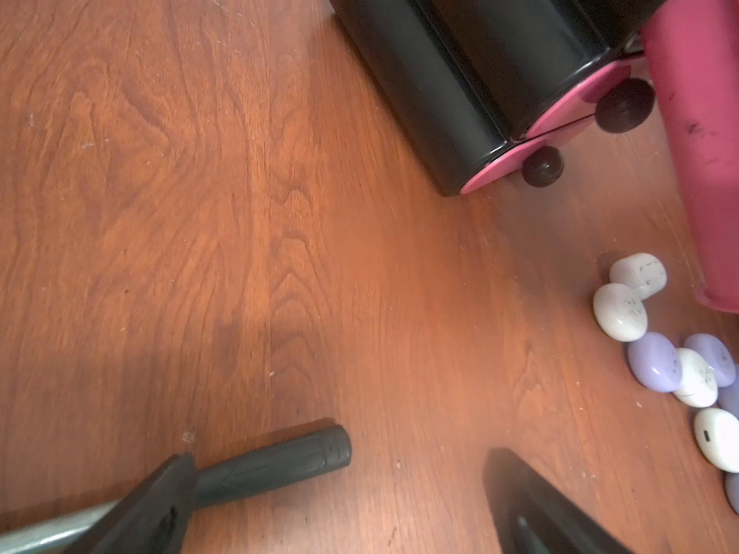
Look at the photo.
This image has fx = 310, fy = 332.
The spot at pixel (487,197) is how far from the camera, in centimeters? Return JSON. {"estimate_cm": 28.8}
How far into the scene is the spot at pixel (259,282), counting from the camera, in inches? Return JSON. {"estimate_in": 6.8}
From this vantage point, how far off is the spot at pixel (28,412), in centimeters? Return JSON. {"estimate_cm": 11.2}
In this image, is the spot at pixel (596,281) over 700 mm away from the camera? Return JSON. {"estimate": false}
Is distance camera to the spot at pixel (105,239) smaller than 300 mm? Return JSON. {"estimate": true}
